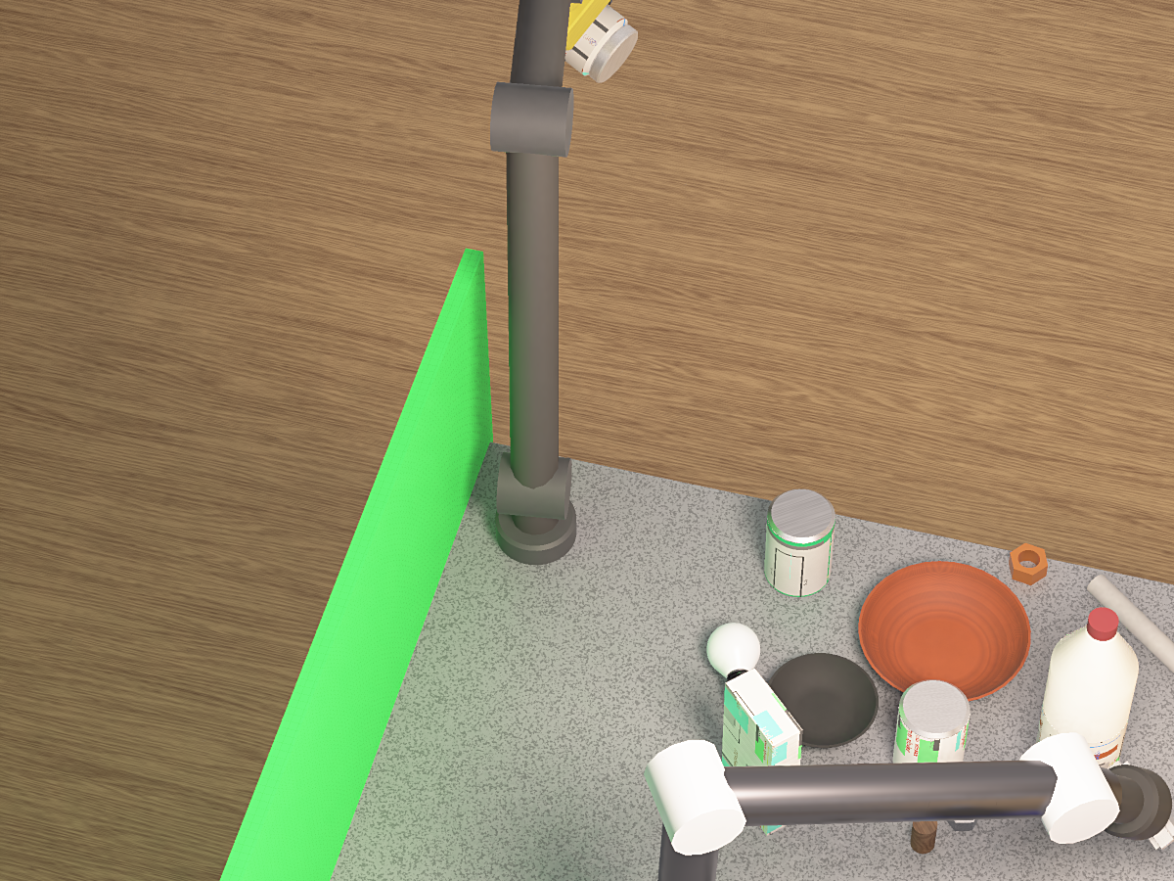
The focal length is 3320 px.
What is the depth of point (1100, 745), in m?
3.38
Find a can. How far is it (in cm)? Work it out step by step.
Position in the image: (799, 542)
Edges: (796, 596), (802, 489)
Apparent size = √((802 - 796)² + (596 - 489)²) = 107 px
Actual size ≈ 12.4 cm
Depth = focal length × actual size / apparent size = 3320 × 12.4 / 107 = 384.7 cm
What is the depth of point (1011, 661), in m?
3.60
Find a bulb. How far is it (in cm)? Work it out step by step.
Position in the image: (733, 650)
Edges: (709, 661), (757, 637)
Apparent size = √((757 - 709)² + (661 - 637)²) = 54 px
Actual size ≈ 5.7 cm
Depth = focal length × actual size / apparent size = 3320 × 5.7 / 54 = 350.4 cm
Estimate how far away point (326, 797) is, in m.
3.37
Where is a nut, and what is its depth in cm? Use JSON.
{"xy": [1030, 556], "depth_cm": 369.9}
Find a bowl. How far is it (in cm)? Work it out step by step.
Position in the image: (945, 628)
Edges: (859, 618), (1030, 641)
Apparent size = √((1030 - 859)² + (641 - 618)²) = 173 px
Actual size ≈ 18.7 cm
Depth = focal length × actual size / apparent size = 3320 × 18.7 / 173 = 358.9 cm
